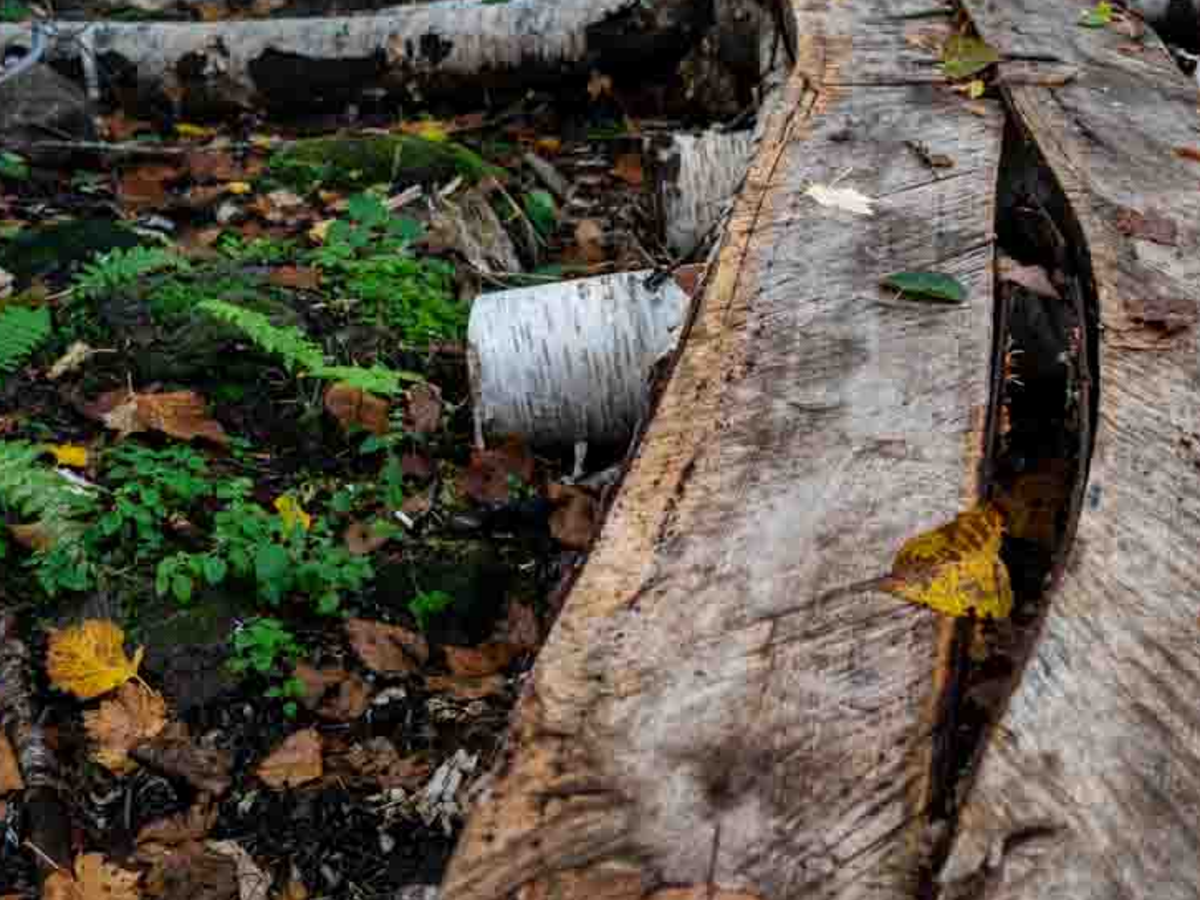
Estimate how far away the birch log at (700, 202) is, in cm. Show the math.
Edges: (694, 129), (694, 256)
Physical span ≈ 30.6 cm
Span in pixels = 256 − 129 = 127 px
Focal length ≈ 1290 px
Depth = focal length × physical span / span in pixels = 1290 × 30.6 / 127 = 310.8 cm
